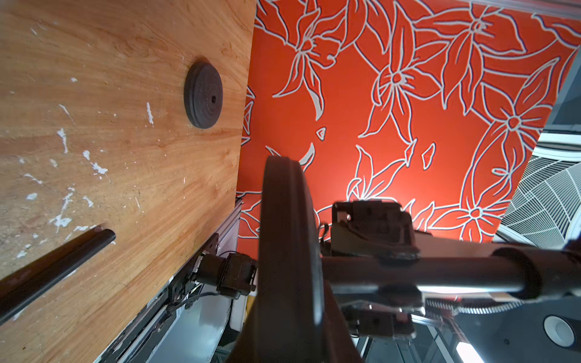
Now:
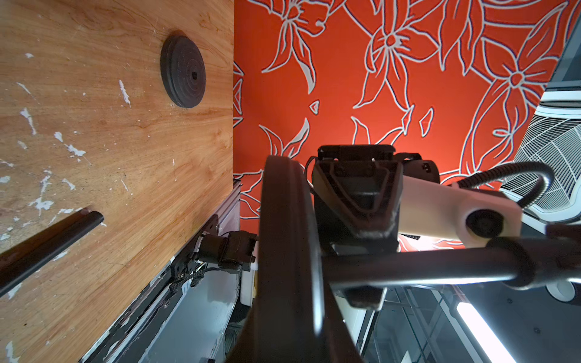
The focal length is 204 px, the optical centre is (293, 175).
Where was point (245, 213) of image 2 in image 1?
[244, 232]
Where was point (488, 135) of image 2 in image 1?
[488, 172]
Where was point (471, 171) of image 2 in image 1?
[471, 207]
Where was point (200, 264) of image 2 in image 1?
[196, 285]
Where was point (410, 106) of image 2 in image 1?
[413, 140]
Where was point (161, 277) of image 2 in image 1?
[158, 298]
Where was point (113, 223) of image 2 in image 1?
[122, 241]
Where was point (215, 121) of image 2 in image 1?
[226, 141]
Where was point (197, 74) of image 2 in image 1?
[216, 98]
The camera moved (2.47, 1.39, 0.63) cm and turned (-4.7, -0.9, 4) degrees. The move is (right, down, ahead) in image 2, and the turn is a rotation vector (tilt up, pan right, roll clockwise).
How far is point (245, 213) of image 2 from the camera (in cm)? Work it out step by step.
Match in image 1: (244, 232)
Lens distortion: small
With the camera's turn undone = (244, 232) rotated by (4.7, 0.9, -4) degrees = (252, 217)
Shift in x = 252 − 245 = 7 px, too small to triangulate
Estimated depth ≈ 84.5 cm
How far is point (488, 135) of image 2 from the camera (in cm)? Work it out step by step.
Match in image 1: (488, 172)
Lens distortion: small
With the camera's turn undone = (488, 172) rotated by (4.7, 0.9, -4) degrees = (494, 141)
Shift in x = 494 − 488 = 6 px, too small to triangulate
Estimated depth ≈ 66.1 cm
